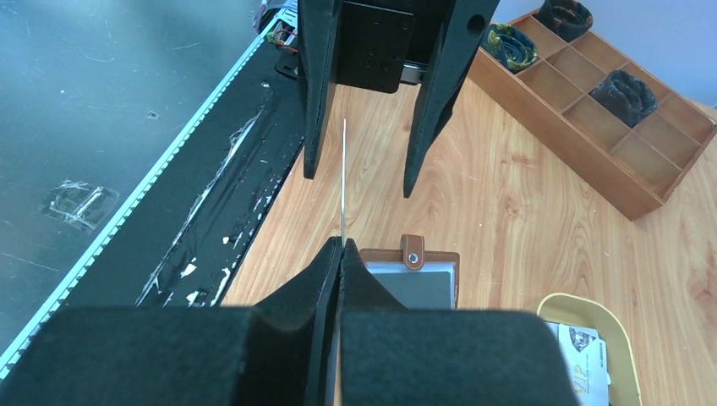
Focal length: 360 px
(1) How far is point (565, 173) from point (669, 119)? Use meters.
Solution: 0.257 m.
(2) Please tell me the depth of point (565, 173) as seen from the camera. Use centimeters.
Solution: 51.9 cm.
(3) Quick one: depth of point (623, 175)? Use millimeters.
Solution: 477 mm.
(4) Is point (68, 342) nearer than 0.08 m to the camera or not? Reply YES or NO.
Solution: YES.
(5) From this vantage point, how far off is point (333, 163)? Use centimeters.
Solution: 44.5 cm.
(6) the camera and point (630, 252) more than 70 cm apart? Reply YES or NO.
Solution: NO.
